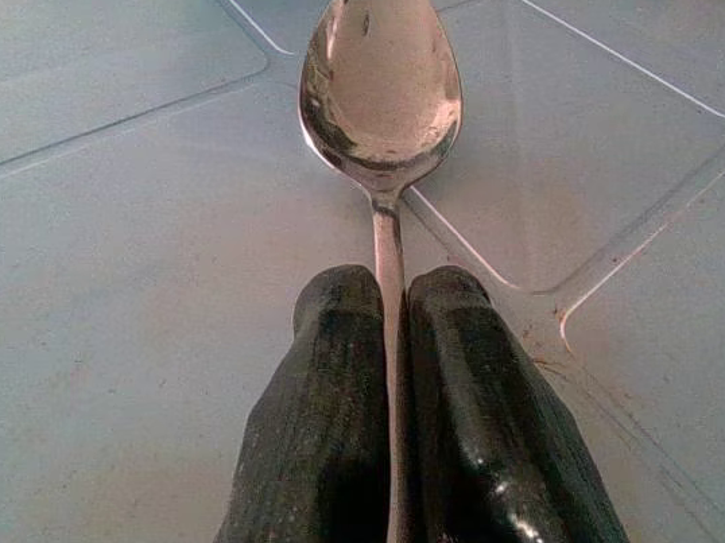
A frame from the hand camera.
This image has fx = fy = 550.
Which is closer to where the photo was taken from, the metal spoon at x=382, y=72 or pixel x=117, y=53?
The metal spoon at x=382, y=72, it seems.
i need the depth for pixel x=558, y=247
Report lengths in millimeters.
About 141 millimeters.
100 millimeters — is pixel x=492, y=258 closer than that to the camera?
No.
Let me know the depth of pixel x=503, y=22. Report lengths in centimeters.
21.3 centimeters.
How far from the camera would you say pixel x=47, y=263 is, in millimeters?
Somewhere near 121 millimeters.
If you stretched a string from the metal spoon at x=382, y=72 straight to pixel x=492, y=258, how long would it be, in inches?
Close to 2.1 inches.
